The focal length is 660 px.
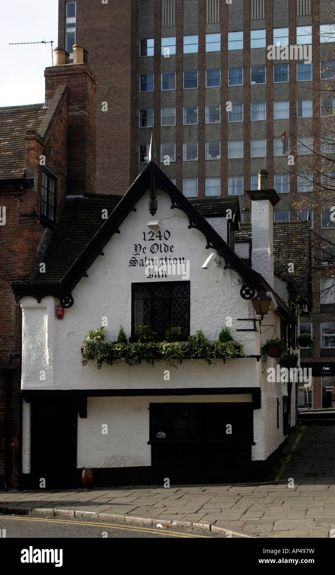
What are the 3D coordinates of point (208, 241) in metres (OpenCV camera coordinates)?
(0.99, -1.09, 15.65)

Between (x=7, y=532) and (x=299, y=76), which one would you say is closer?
(x=7, y=532)

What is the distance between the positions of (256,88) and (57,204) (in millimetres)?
40122

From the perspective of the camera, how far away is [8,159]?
18.7 m

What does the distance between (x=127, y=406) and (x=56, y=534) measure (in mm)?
5588

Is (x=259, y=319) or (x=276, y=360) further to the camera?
(x=276, y=360)

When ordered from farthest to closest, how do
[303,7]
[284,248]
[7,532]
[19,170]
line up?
[303,7] → [284,248] → [19,170] → [7,532]

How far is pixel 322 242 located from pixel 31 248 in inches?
983

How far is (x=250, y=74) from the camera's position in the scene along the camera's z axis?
182 feet

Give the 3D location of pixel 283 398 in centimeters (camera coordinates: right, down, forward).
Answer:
(398, 381, 2252)

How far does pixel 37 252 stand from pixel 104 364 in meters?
3.87

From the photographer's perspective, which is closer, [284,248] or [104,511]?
[104,511]

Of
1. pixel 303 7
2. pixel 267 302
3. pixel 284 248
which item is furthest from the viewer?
pixel 303 7

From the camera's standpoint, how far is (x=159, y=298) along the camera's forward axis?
1605 centimetres

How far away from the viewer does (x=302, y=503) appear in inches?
491

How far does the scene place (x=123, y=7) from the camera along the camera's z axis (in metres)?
55.0

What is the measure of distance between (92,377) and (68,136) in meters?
8.34

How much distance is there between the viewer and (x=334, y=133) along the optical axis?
601 inches

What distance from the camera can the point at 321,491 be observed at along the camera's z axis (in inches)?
544

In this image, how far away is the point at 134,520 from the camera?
1159cm

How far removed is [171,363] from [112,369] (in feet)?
5.46

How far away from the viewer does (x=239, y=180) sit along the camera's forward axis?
55125mm

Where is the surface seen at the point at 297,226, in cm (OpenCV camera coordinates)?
(518, -243, 2611)
